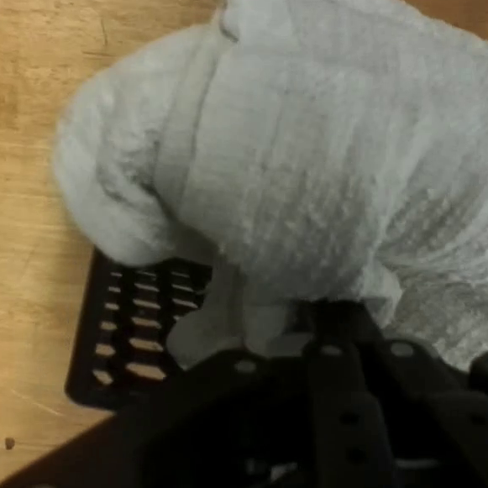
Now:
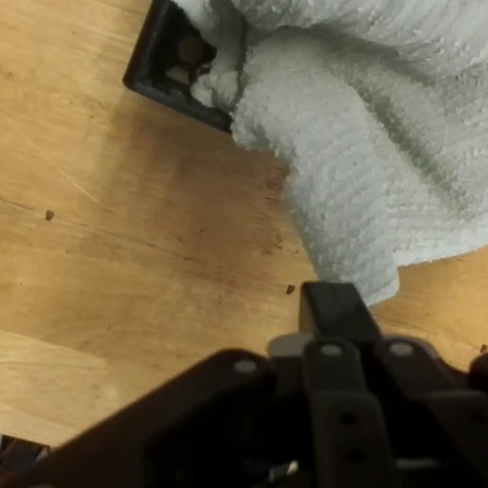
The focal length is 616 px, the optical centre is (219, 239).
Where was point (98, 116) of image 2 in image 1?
[44, 321]
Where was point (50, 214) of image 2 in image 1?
[10, 442]
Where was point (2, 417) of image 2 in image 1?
out of view
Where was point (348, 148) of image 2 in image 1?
hidden
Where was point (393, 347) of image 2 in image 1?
on the gripper
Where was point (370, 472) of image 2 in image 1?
on the gripper
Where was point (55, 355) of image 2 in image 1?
out of view
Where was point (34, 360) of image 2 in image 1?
out of view
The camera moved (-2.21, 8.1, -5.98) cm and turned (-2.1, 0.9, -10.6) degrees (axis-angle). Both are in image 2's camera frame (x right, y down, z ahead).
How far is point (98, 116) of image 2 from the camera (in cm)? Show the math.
Same point in image 1: (44, 321)
Lens distortion: small
With the camera's turn undone = (44, 321) rotated by (2.1, -0.9, 10.6) degrees = (24, 264)
Parallax in y = 264 - 116 = 148 px
Pixels from centre = 264 - 239 = 25 px
Depth = (focal length · move down - pixels from centre · move ahead) / parallax = (616 · 8.1 - 25 · (-5.98)) / 148 = (4989.6 - (-149.5)) / 148 = 5139.1 / 148 = 34.7 cm
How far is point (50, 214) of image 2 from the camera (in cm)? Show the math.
Same point in image 1: (10, 442)
Lens distortion: small
With the camera's turn undone = (10, 442) rotated by (2.1, -0.9, 10.6) degrees = (-30, 376)
Parallax in y = 376 - 214 = 162 px
Pixels from centre = 376 - 239 = 137 px
Depth = (focal length · move down - pixels from centre · move ahead) / parallax = (616 · 8.1 - 137 · (-5.98)) / 162 = (4989.6 - (-819.26)) / 162 = 5808.86 / 162 = 35.9 cm
